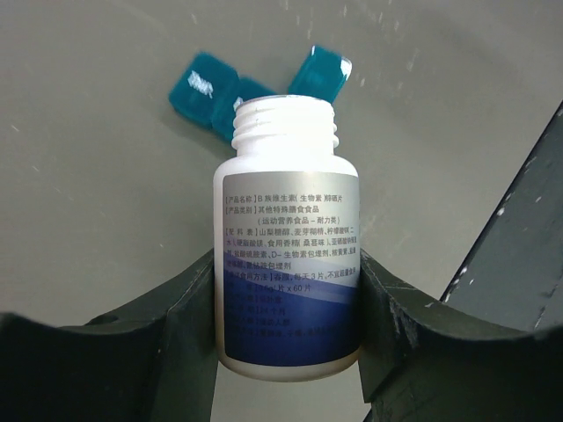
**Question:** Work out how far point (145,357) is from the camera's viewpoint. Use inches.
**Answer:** 2.4 inches.

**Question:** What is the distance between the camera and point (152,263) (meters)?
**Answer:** 0.208 meters.

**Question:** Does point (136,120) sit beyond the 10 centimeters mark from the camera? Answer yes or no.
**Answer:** Yes.

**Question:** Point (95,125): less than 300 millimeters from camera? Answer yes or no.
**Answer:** Yes.

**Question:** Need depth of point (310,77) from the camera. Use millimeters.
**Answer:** 215 millimeters.

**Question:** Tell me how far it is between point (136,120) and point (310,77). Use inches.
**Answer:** 4.5 inches.

